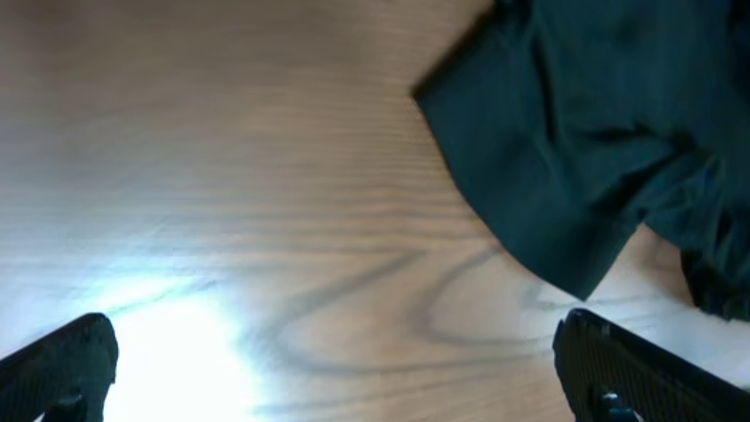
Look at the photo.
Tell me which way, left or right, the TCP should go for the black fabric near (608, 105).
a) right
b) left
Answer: a
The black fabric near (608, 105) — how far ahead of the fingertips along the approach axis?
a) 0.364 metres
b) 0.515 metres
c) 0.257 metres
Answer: c
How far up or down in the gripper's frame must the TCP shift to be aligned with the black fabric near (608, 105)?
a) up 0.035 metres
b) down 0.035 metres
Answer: b
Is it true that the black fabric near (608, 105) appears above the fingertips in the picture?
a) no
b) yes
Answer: b
